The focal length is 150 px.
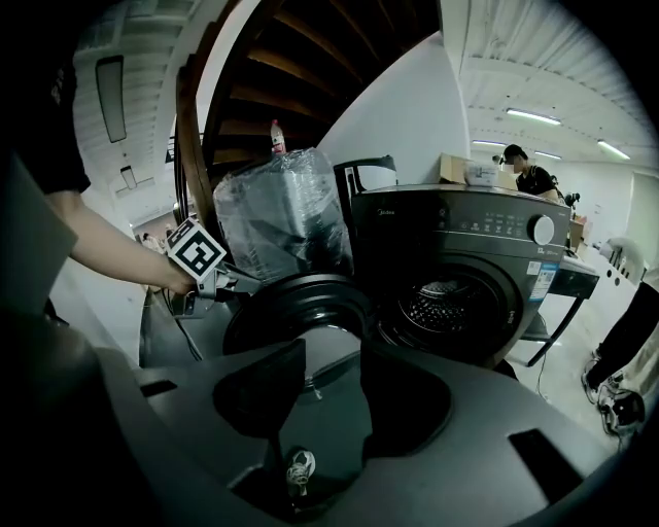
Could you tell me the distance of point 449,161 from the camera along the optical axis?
804mm

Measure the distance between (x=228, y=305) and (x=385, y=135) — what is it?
7.857 feet

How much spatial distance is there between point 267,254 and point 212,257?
559 millimetres

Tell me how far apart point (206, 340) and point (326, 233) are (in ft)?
4.44

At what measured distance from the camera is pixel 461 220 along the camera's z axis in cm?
28.3

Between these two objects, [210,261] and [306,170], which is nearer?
[210,261]

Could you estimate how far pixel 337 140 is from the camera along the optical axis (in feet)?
4.89

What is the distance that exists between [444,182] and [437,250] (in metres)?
0.81

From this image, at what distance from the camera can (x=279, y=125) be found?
111.1cm

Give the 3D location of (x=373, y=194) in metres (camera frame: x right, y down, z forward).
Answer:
(0.106, -0.191, 0.385)

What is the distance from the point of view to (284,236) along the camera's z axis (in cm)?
69.3

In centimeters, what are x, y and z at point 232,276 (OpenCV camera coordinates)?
(-18.3, 1.9, 25.2)

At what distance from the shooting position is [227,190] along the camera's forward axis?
659 millimetres

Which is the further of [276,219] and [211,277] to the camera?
[276,219]

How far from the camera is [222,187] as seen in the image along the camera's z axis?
66.9cm

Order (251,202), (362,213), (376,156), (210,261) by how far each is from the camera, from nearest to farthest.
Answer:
1. (210,261)
2. (362,213)
3. (251,202)
4. (376,156)

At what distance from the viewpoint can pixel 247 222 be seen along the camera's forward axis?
2.289ft

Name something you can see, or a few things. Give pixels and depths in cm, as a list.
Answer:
- small panel logo (385, 213): 38.4 cm
- washing machine (463, 271): 33.3 cm
